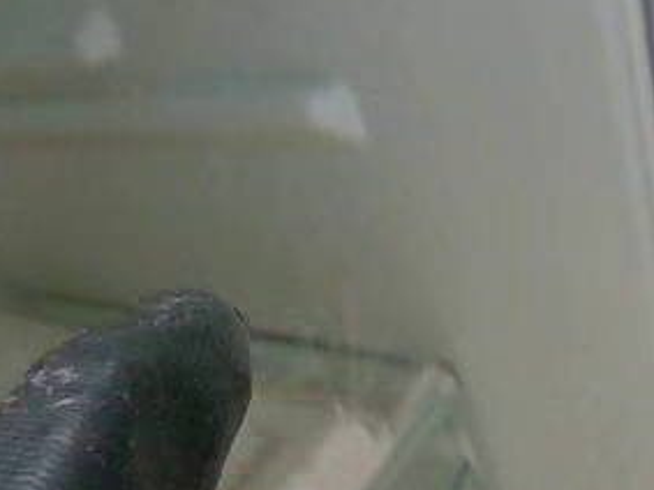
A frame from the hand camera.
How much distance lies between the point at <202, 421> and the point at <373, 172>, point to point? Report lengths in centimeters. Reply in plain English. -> I get 19cm.
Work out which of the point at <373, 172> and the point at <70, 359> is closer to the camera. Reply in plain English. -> That's the point at <70, 359>.
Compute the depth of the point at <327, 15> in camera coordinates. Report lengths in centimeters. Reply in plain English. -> I'd estimate 25cm.
